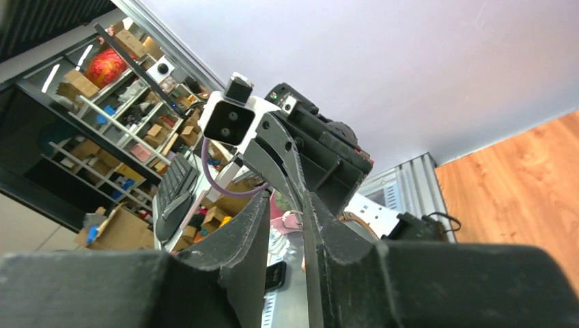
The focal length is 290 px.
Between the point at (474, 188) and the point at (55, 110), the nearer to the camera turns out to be the point at (474, 188).
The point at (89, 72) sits 3.84 metres from the camera.
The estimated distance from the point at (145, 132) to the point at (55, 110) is 1.09 metres.
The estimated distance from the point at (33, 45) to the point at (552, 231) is 5.34 metres.
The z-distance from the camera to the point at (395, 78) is 0.63 metres.
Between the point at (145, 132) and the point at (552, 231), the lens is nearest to the point at (552, 231).
